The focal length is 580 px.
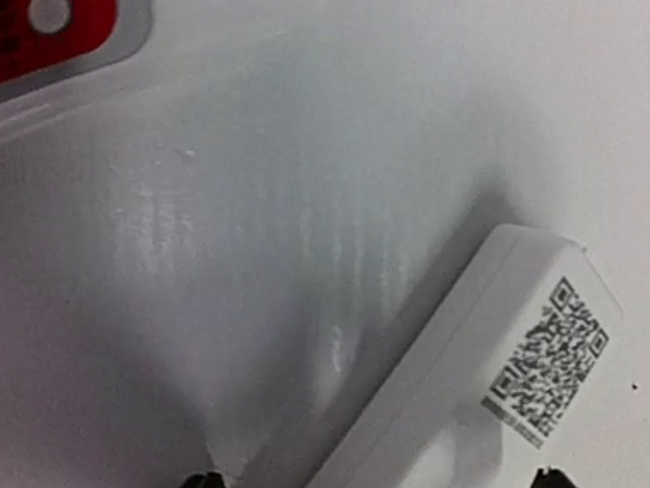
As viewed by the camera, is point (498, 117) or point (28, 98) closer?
point (28, 98)

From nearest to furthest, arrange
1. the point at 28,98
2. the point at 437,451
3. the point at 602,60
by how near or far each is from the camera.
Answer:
1. the point at 28,98
2. the point at 437,451
3. the point at 602,60

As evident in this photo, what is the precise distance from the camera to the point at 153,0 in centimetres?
7.9

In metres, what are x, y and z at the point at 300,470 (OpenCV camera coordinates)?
(-0.005, 0.044, 0.109)

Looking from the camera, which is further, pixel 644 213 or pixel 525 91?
pixel 644 213

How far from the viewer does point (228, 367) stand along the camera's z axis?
9.7 centimetres

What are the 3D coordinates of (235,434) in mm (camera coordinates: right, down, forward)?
(-16, 34, 100)

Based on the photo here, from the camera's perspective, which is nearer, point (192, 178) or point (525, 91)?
point (192, 178)

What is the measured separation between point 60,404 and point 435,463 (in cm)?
6.3

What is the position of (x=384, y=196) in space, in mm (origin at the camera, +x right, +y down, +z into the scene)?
(11, -9, 104)

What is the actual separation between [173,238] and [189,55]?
0.092ft

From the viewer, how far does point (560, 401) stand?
10.8 cm

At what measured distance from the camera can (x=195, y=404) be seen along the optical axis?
0.315ft

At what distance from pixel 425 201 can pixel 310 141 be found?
0.026 m

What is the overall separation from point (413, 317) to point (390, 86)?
45mm

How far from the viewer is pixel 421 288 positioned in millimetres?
112

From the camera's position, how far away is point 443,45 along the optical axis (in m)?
0.103

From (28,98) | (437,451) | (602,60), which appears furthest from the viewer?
(602,60)

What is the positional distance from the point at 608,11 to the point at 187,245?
11.1 cm

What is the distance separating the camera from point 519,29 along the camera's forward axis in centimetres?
11.0

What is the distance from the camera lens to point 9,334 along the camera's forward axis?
0.261 feet

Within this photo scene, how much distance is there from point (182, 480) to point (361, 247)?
0.053 metres

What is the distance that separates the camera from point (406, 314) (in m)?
0.112
